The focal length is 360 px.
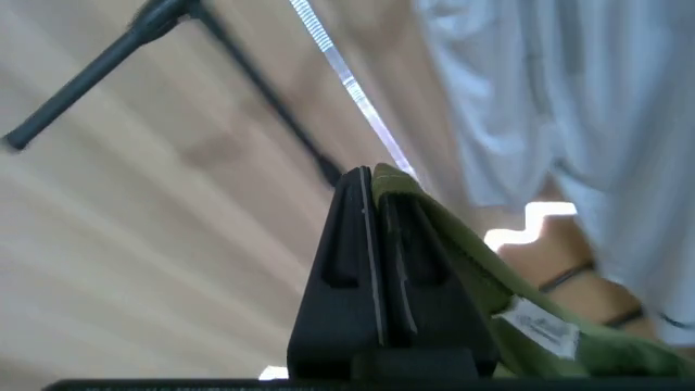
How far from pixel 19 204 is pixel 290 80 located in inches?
23.06

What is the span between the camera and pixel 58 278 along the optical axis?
2.642 ft

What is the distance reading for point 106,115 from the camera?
2.056 feet

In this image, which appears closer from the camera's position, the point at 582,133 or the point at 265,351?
the point at 582,133

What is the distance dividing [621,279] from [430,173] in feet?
1.438

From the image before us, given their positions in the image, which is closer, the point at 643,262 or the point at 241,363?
the point at 643,262

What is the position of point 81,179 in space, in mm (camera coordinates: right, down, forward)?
(-513, -30, 687)

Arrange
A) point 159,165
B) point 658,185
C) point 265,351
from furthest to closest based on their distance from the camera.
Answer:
point 265,351
point 159,165
point 658,185

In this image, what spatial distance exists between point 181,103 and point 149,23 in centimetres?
27.7

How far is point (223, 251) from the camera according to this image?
87.1 cm

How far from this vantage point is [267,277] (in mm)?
963

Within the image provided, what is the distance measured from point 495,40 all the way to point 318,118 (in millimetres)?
369

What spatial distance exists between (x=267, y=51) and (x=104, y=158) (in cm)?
37.3

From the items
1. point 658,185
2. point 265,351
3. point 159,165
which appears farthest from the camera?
point 265,351

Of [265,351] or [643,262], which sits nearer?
[643,262]

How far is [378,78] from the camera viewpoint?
705 mm

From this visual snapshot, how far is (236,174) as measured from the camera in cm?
75.4

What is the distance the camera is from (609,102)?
44.0cm

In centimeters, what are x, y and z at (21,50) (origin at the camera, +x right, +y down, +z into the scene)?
(-49.1, -22.0, 53.7)

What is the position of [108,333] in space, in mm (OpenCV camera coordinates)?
(-637, 375, 947)

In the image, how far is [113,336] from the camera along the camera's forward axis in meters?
0.957

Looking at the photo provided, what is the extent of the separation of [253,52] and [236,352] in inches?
36.51

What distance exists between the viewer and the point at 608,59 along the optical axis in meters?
0.398
